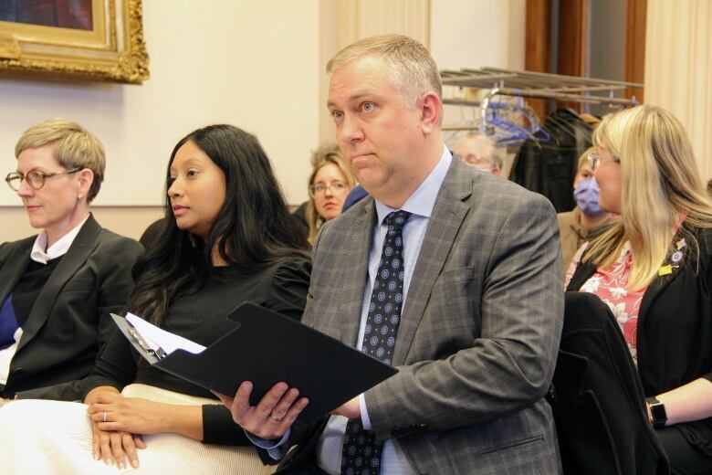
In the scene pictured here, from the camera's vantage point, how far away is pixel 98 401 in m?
2.26

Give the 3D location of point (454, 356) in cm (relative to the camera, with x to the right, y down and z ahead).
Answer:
(20, 24, 172)

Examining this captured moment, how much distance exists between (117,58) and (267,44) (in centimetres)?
105

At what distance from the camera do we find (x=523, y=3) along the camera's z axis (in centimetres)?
600

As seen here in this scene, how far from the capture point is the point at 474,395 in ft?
5.50

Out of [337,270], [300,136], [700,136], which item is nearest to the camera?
[337,270]

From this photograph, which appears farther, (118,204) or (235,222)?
(118,204)

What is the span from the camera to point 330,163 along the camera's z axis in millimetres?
4473

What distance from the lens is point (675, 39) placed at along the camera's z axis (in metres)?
4.53

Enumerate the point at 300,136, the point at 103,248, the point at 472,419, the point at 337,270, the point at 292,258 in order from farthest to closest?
the point at 300,136
the point at 103,248
the point at 292,258
the point at 337,270
the point at 472,419

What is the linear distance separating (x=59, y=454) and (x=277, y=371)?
0.81 metres

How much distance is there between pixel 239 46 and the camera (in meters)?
5.10

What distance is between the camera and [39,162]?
321 centimetres

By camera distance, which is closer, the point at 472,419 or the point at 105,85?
the point at 472,419

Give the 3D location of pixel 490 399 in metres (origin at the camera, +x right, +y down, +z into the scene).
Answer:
(0.26, 0.31, 1.67)

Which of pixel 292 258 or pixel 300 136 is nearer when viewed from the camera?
pixel 292 258

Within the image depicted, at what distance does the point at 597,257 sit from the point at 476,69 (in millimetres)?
2450

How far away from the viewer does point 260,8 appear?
5164 millimetres

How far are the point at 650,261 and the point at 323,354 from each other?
141 centimetres

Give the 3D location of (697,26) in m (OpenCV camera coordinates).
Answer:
(1.75, -1.08, 4.43)

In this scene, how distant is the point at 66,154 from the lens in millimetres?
3244

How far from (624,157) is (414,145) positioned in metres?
1.08

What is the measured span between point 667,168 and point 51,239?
7.26ft
